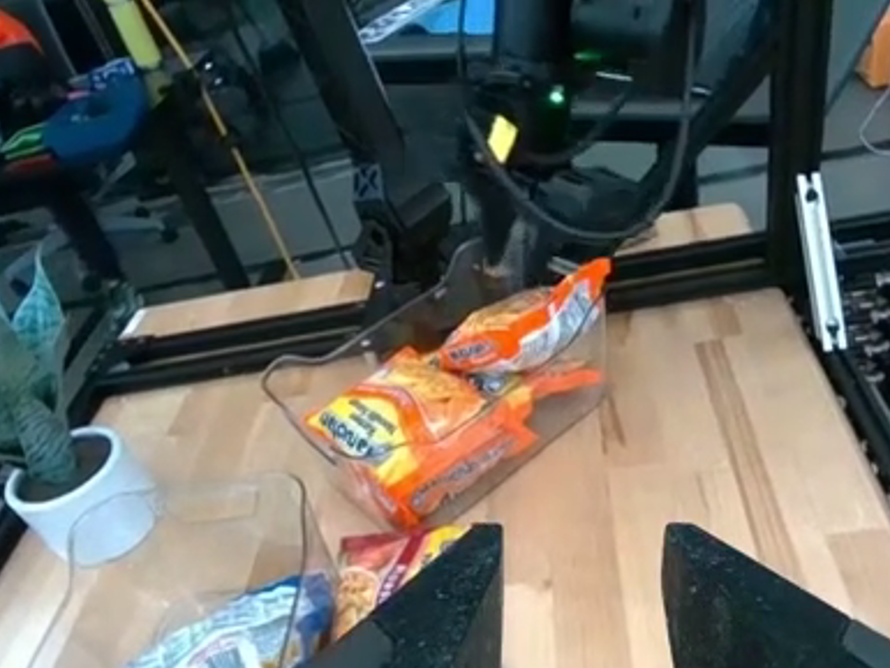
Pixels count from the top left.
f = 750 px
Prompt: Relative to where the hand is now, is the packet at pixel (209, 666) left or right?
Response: left

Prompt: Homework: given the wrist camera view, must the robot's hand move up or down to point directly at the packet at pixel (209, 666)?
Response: down

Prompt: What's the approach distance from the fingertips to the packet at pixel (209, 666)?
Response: 29.2 cm

